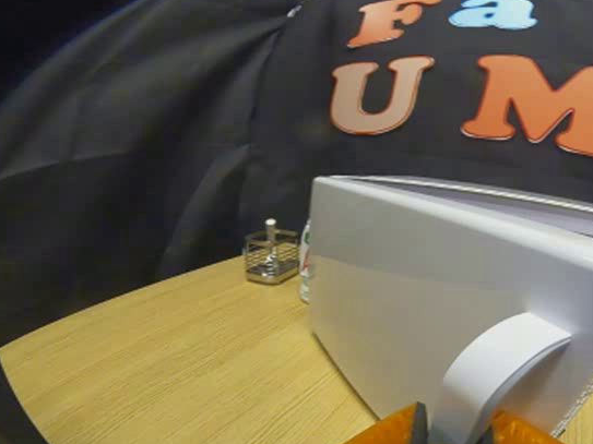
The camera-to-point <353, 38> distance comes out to 97 cm.
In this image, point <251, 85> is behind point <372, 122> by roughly 22 cm.
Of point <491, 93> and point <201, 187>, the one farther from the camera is point <201, 187>.
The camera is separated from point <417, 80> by 85 cm.
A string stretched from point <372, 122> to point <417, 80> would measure 18 cm.
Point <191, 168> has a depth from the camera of 114 cm.
